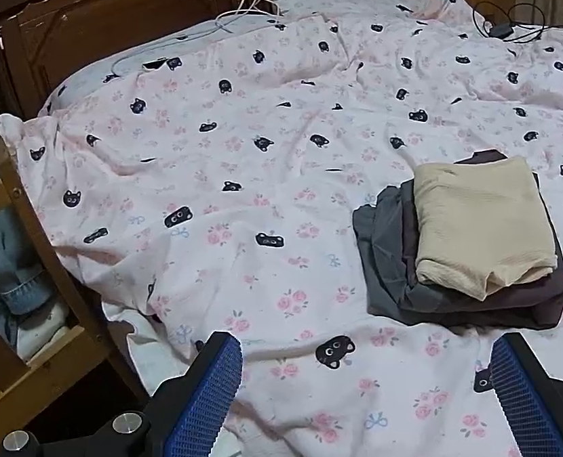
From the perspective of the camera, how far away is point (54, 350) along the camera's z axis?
48.2 centimetres

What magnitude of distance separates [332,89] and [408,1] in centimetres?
68.3

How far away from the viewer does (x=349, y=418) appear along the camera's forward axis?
270mm

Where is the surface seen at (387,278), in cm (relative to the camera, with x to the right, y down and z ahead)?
(8.8, 4.2, 33.8)

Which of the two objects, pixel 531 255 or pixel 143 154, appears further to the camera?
pixel 143 154

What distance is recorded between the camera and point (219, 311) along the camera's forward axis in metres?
0.34

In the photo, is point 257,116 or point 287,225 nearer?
point 287,225

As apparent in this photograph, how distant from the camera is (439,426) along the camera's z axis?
24.1 cm

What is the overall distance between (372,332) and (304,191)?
221mm

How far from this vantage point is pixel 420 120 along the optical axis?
633 millimetres

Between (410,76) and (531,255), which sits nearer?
(531,255)

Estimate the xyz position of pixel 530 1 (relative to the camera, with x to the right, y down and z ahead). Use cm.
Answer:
(119.3, -117.1, 159.3)

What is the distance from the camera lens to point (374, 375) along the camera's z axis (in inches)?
11.22

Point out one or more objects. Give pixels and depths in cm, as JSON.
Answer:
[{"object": "pink cat-print cotton bedspread", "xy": [239, 193], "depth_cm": 47.8}]

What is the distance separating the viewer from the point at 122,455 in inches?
2.74

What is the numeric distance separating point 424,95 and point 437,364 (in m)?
0.58

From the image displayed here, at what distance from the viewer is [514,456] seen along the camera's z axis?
0.21 metres

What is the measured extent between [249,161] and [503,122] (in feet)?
1.44
